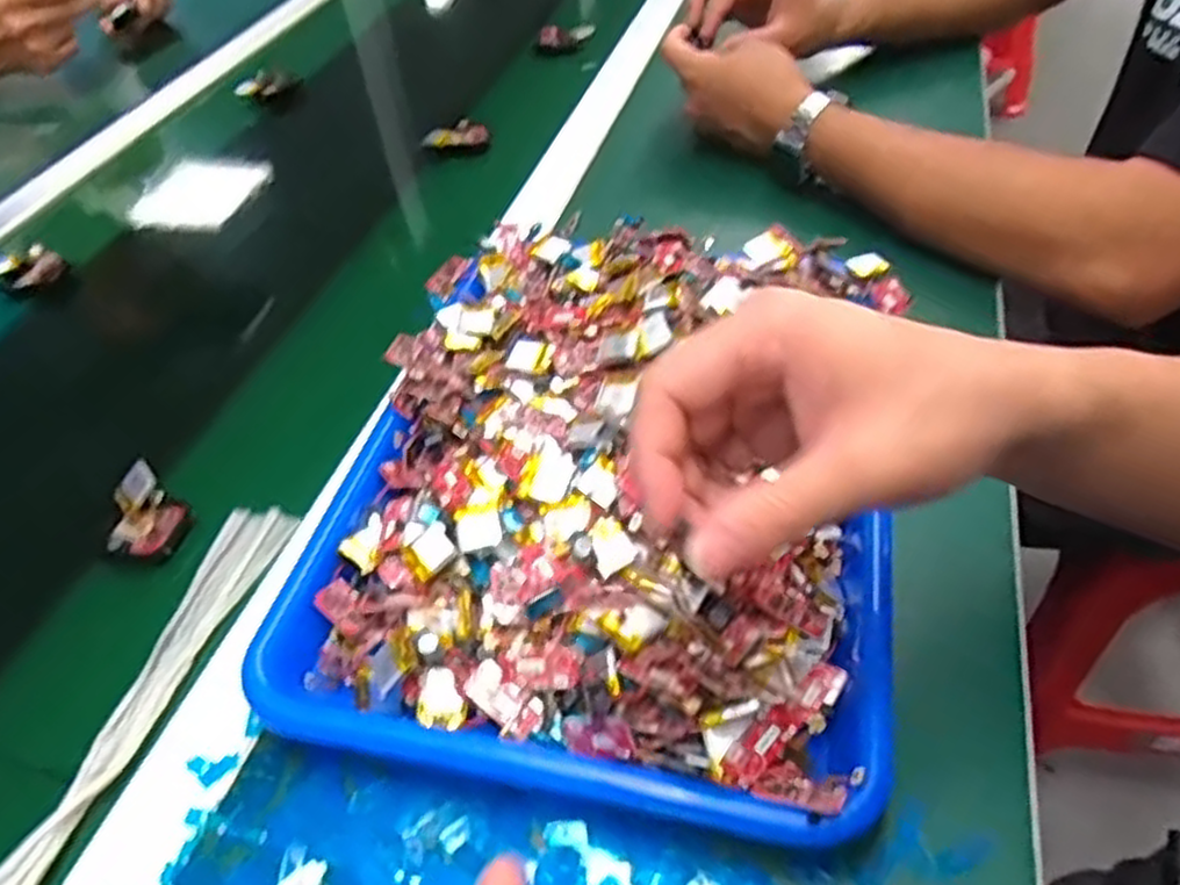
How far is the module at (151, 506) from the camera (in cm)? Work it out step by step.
Opposite edges: (142, 457), (142, 561)
Real span: about 5.3 cm
Span in pixels = 561 - 457 = 104 px
Focal length: about 840 px
Depth = focal length * real span / span in pixels = 840 * 5.3 / 104 = 42.8 cm
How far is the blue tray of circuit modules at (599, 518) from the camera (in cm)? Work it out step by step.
Opposite edges: (245, 659), (891, 659)
Real span: about 30.9 cm
Span in pixels = 891 - 245 = 646 px
Depth = focal length * real span / span in pixels = 840 * 30.9 / 646 = 40.2 cm
